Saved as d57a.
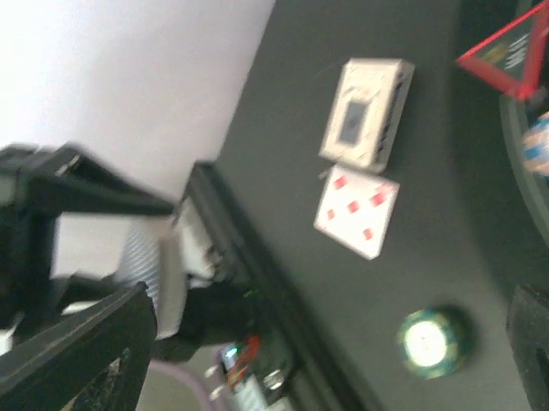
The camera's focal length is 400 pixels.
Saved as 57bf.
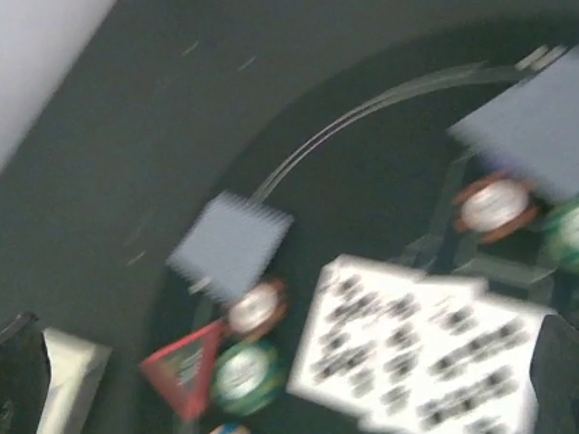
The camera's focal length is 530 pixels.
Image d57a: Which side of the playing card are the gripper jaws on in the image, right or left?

left

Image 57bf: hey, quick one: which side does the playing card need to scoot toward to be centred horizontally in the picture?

left

